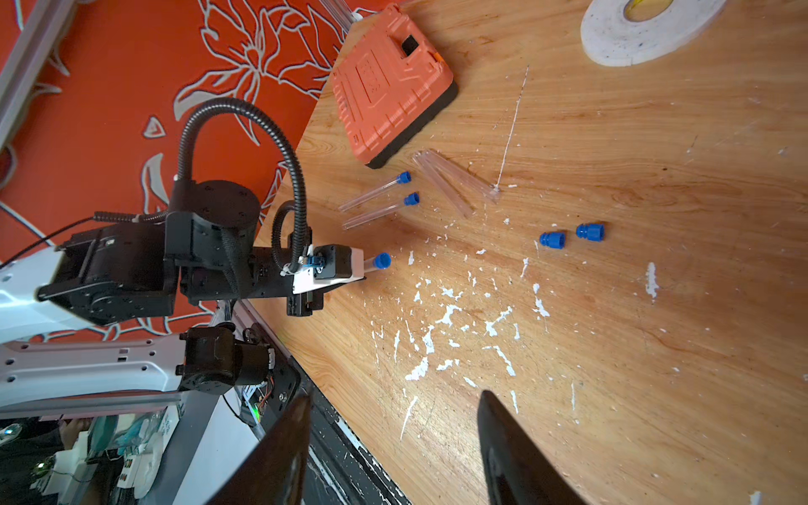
(1) Starting from the centre of the picture, which direction leads toward the blue stopper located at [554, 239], right or left?
Solution: right
(2) If a spotlight sweeping sideways lit the test tube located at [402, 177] first and then the blue stopper, which way was it moving, right or left?
Solution: right
(3) Towing the test tube and the blue stopper away from the lens together, is the test tube the trailing one?
Solution: no
(4) If the gripper always grabs whichever remaining object is closest to the camera, would it grab the test tube later than the blue stopper?
Solution: yes
